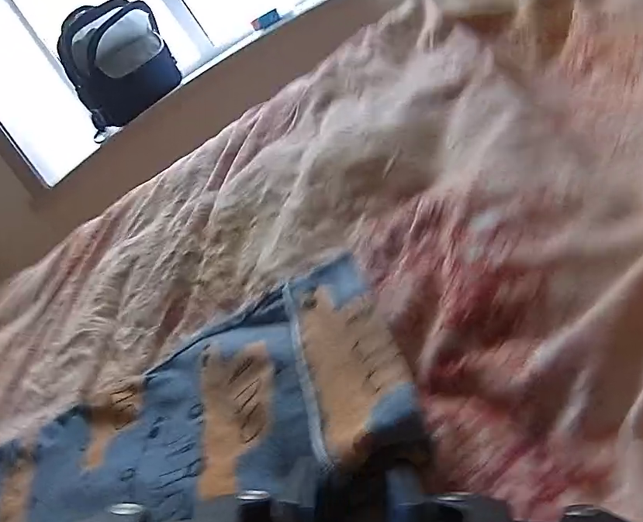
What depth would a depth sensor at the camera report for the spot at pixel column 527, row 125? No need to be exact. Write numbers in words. Twenty-seven centimetres.
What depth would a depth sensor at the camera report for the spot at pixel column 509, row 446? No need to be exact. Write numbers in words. Sixteen centimetres.
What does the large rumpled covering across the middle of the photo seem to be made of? It seems to be made of soft fabric.
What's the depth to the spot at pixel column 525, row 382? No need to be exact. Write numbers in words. Seventeen centimetres.
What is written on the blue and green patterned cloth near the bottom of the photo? The cloth is blue and orange-tan rather than blue and green, and the dark writing-like marks on it aren't legible.
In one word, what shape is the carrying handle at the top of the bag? Curved
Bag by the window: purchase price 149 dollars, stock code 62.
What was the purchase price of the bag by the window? The purchase price of the bag by the window was 149 dollars.
